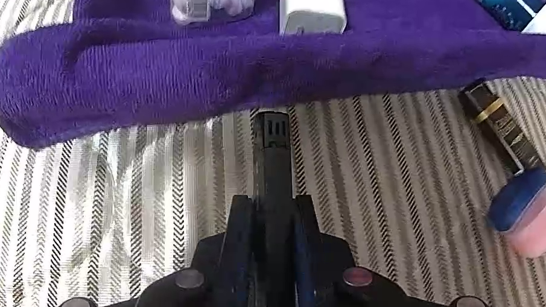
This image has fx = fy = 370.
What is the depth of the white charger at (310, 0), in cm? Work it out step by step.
Actual size ≈ 2.8 cm
Edge pixels: (280, 0), (343, 0)
Size in the image = 343 - 280 = 63 px
Distance from the camera = focal length · actual size / size in the image = 370 · 2.8 / 63 = 16.4 cm
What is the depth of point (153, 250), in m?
0.121
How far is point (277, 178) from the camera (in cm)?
11.5
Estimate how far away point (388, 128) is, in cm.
16.3
